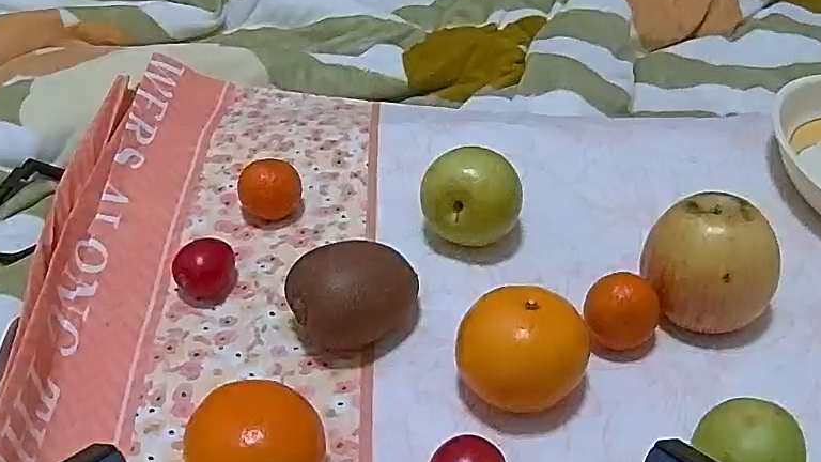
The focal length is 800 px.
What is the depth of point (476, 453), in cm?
31.2
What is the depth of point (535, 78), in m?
0.83
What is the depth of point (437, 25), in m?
1.02
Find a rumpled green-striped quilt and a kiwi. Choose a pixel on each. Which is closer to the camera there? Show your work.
Rumpled green-striped quilt: pixel (172, 5), depth ≈ 101.3 cm
Kiwi: pixel (351, 296), depth ≈ 36.5 cm
Compare the depths: 36.5 < 101.3
Closer to the camera: kiwi
